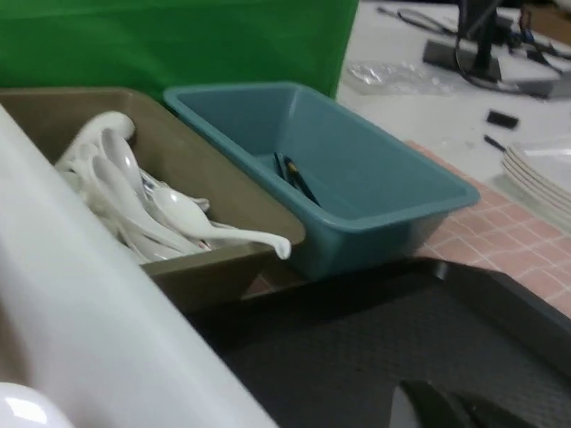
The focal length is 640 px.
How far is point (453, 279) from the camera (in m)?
0.68
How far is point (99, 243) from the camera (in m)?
0.35
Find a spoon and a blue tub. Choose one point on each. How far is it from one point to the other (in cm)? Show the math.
Spoon: at (122, 202), depth ≈ 53.9 cm
Blue tub: at (385, 192), depth ≈ 76.0 cm
Gap across the image ≈ 28.8 cm
Depth gap = 76.0 − 53.9 = 22.1 cm
Straight-line distance = √(gap across the image² + depth gap²) = √(28.8² + 22.1²) = 36.3 cm
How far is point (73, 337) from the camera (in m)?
0.37
